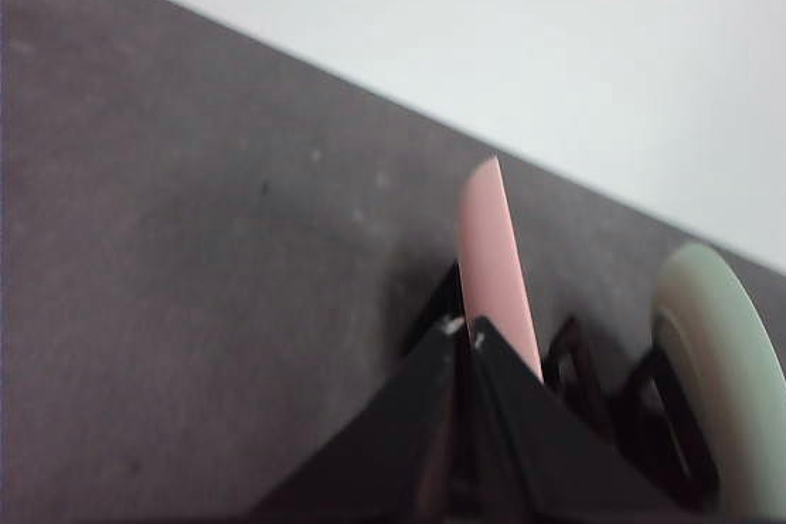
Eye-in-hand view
Query: What direction, left or right, puts the gripper in line with the pink plate at pixel (496, 271)?
Result: right
Query: Fingertips to the green plate at pixel (730, 383), what's the distance? Measure in centimetres. Leave out the unit.
Result: 24.6
Query: How far must you still advance to be level with the pink plate at pixel (496, 271)? Measure in centimetres. Leave out the unit.
Result: 14.1
